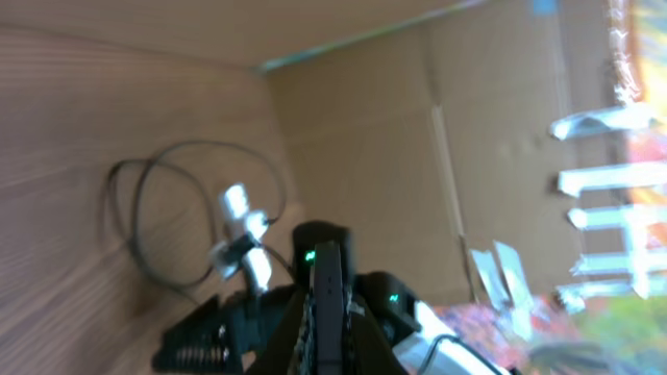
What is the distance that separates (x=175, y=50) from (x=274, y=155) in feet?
1.260

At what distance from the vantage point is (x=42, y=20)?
1.199 ft

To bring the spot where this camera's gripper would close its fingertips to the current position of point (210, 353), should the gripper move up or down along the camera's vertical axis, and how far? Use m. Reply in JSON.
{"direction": "down", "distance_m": 0.123}

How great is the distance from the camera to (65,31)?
0.402 metres

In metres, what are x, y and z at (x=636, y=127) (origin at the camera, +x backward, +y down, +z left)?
(-0.807, -0.146, -0.726)

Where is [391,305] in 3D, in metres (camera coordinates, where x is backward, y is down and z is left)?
(-0.379, 0.132, -0.064)

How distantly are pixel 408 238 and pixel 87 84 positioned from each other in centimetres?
82.6

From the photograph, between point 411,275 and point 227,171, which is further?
point 411,275

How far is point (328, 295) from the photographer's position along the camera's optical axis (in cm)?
8.9

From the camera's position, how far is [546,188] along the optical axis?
88.2cm

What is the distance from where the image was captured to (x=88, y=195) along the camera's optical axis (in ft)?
1.286

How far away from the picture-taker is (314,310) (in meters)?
0.085

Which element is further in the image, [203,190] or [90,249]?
[203,190]

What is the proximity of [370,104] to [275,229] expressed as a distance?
41.9cm

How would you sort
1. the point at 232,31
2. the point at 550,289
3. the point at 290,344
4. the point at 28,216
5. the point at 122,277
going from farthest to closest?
the point at 550,289
the point at 232,31
the point at 122,277
the point at 28,216
the point at 290,344

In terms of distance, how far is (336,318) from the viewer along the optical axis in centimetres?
8.3

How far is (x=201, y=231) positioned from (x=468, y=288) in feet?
2.574

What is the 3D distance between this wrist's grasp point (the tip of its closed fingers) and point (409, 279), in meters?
0.991

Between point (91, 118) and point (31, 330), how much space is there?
0.243 m

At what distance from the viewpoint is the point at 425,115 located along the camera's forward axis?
2.952ft

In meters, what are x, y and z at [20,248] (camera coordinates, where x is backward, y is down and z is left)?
(-0.318, 0.057, 0.297)

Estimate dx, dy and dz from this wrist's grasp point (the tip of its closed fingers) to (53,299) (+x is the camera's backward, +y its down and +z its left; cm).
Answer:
(-24.0, 7.8, 28.0)

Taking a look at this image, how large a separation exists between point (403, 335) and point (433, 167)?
622 millimetres

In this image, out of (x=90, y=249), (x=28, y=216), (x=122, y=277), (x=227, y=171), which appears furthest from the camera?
(x=227, y=171)

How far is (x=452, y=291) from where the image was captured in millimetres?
1009

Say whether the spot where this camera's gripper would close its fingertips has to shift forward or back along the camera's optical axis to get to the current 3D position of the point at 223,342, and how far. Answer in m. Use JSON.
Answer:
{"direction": "forward", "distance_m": 0.227}

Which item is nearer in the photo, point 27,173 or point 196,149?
point 27,173
